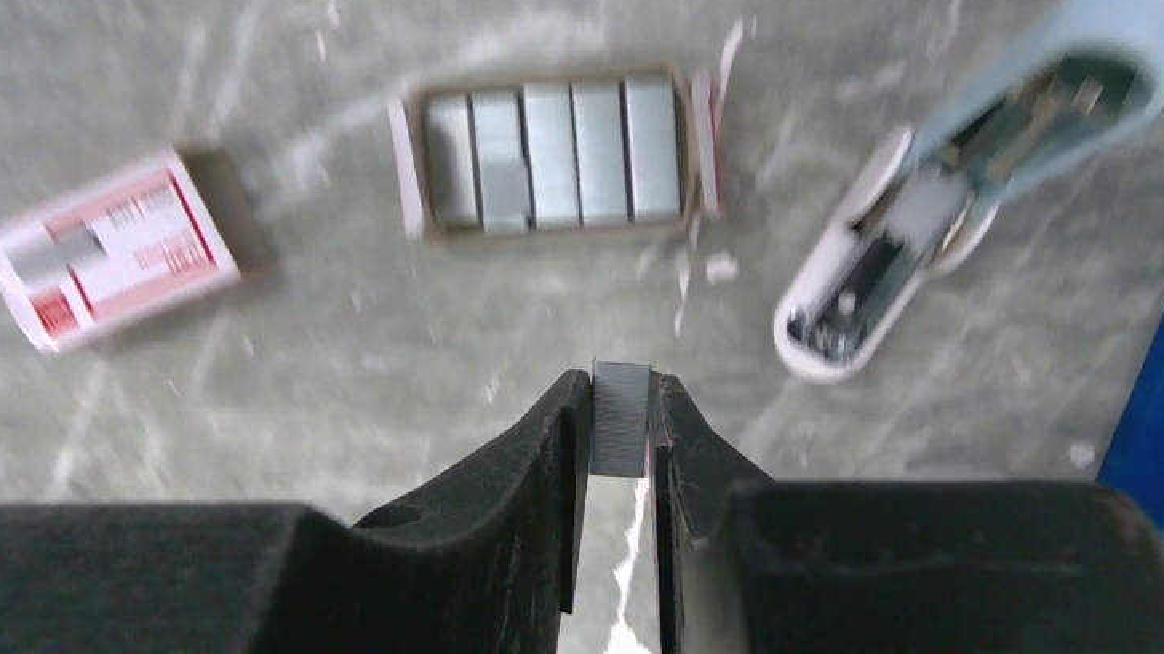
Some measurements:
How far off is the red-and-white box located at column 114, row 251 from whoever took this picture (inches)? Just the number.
7.4
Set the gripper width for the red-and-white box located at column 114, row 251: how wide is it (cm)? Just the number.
3.7
